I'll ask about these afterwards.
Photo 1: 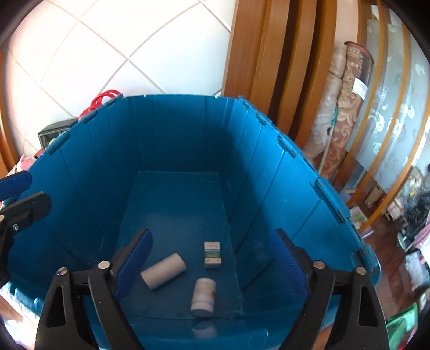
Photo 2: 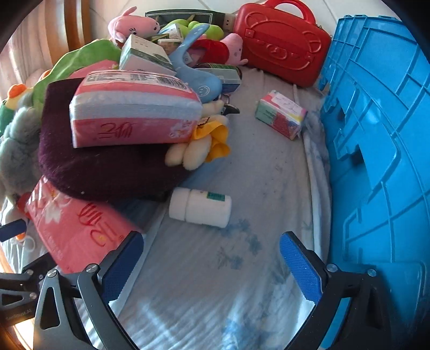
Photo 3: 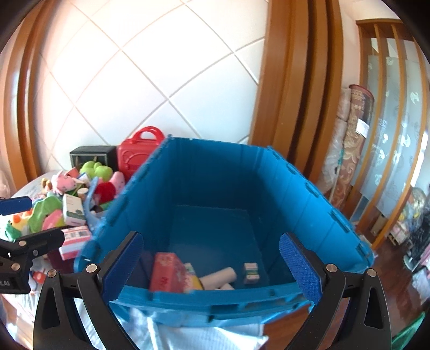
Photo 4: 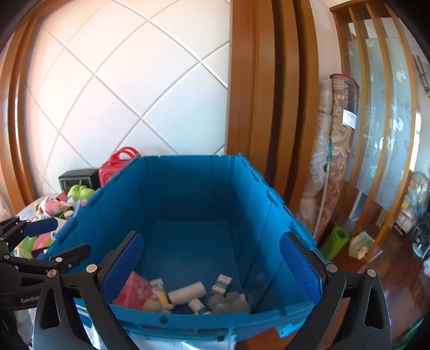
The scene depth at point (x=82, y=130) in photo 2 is 0.084 m.
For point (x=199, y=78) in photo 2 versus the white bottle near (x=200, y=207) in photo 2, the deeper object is point (x=199, y=78) in photo 2.
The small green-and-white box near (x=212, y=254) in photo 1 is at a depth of 0.351 m.
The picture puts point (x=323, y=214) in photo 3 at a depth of 0.280 m.
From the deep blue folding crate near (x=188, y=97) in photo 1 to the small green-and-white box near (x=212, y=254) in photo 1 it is 0.446 m.
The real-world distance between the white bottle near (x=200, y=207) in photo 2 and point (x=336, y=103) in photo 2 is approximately 0.258 m.
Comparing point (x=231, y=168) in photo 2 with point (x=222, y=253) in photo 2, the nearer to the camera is point (x=222, y=253) in photo 2.
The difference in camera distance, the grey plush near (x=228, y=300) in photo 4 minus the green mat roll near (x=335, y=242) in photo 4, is -0.440 m.
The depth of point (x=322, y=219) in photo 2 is 0.186 m.
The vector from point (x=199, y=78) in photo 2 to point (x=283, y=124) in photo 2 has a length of 0.160 m.
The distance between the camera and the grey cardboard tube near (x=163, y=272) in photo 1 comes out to 0.302 m.
